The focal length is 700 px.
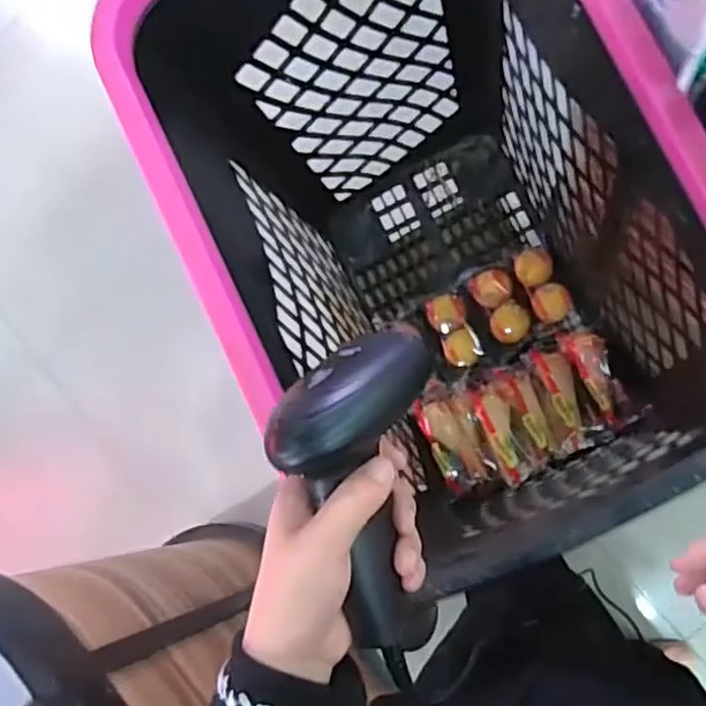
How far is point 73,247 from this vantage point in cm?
168.0

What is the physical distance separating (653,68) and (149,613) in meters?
0.794

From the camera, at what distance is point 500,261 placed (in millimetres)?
951

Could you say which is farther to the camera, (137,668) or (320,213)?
(320,213)

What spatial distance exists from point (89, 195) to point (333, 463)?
153.1cm

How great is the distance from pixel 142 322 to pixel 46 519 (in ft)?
1.612

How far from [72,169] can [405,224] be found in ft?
3.201

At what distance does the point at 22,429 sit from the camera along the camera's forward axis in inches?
61.92

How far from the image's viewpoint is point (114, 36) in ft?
2.023

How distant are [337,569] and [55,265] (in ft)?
4.979

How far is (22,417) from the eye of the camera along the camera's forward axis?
62.25 inches

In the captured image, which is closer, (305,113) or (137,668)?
(137,668)

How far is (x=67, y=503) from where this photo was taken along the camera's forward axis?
1.543 m

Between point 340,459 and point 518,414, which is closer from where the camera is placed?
point 340,459

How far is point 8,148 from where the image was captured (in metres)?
1.618

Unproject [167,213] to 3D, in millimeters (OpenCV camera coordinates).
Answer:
(-136, -100, 575)

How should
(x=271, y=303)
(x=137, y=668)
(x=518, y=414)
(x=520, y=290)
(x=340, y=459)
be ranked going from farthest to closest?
(x=520, y=290), (x=518, y=414), (x=137, y=668), (x=271, y=303), (x=340, y=459)

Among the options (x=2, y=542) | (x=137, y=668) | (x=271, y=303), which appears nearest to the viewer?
(x=271, y=303)

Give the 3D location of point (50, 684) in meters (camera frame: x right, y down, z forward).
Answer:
(-0.262, 0.297, 0.617)

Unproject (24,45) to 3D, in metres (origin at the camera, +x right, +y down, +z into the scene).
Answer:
(-0.686, -0.637, 1.696)

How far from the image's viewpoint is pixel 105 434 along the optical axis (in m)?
1.619

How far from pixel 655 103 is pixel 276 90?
0.431 m

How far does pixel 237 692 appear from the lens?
307mm
